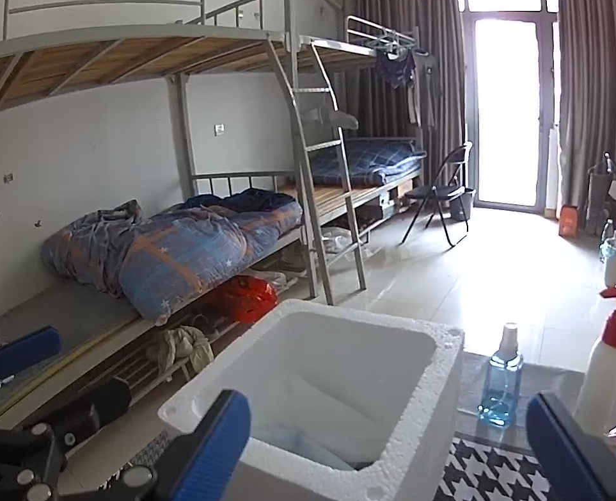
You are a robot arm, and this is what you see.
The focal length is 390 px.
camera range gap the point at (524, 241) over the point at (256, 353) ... 8.1 ft
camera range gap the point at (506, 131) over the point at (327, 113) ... 4.1 ft
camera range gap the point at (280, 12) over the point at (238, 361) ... 9.1 ft
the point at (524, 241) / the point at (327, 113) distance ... 6.2 ft
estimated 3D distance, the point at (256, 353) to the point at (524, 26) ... 13.0 ft
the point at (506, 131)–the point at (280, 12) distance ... 7.9 ft
